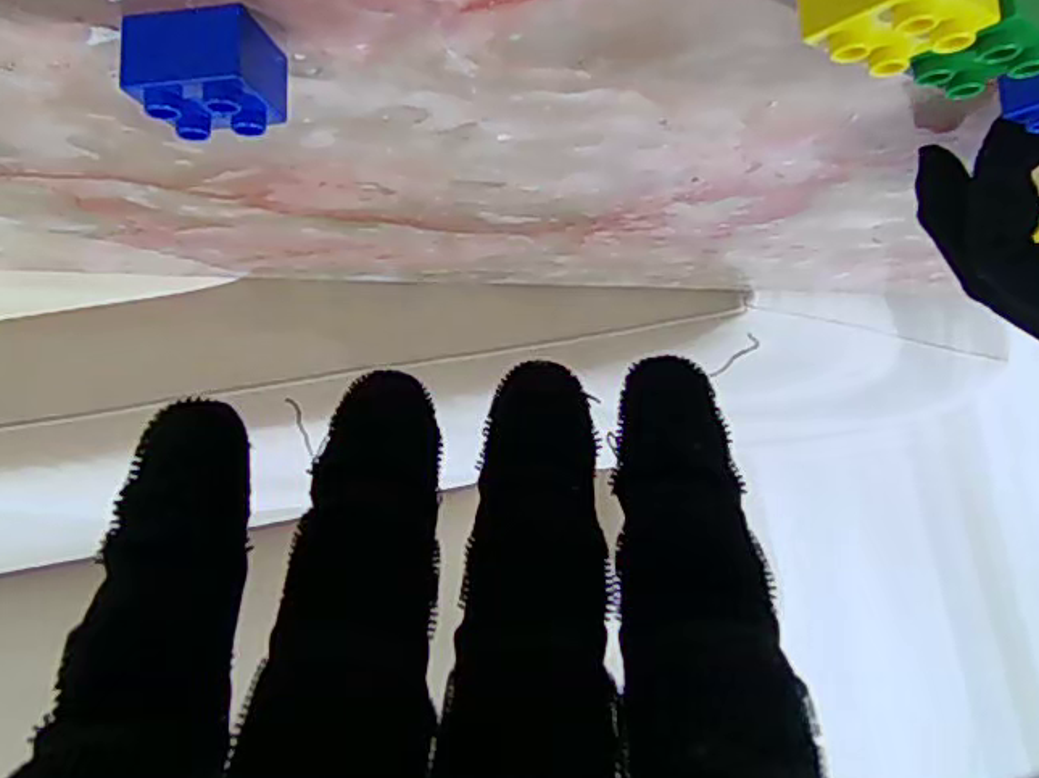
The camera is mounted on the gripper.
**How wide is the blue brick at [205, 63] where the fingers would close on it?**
about 41mm

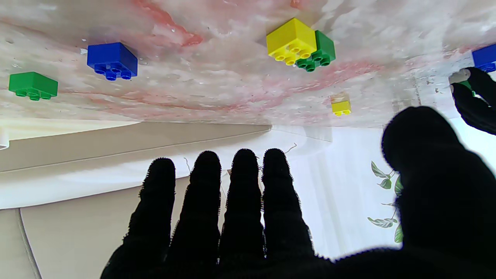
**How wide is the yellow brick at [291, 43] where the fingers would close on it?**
about 41mm

